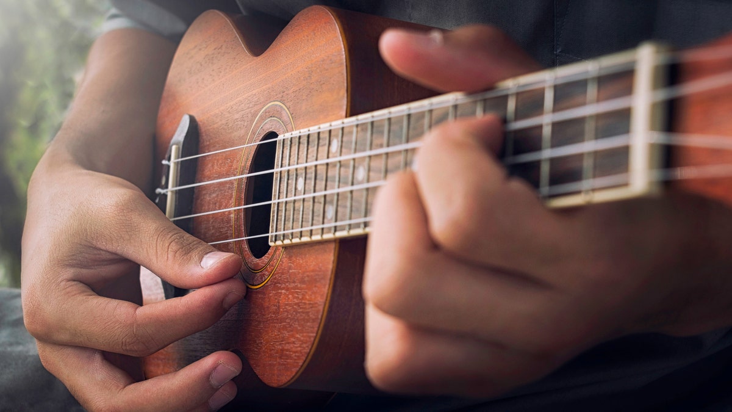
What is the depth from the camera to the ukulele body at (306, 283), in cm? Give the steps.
Edges: (329, 7), (246, 397)
Actual size parallel to the image plane ≈ 17.4 cm
Size in pixels = √((329 - 246)² + (397 - 7)²) = 399 px
Focal length ≈ 1600 px
Distance = focal length · actual size / size in pixels = 1600 · 17.4 / 399 = 69.8 cm
